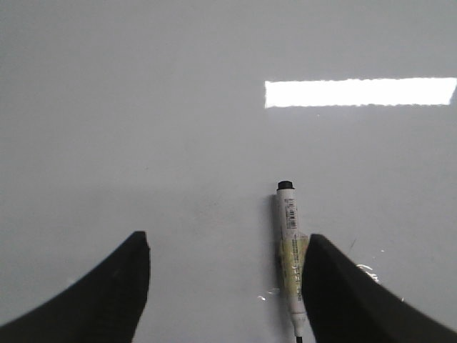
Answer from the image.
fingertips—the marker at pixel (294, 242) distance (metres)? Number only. 0.19
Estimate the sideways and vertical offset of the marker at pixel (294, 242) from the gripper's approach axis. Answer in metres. 0.06 right, 0.10 down
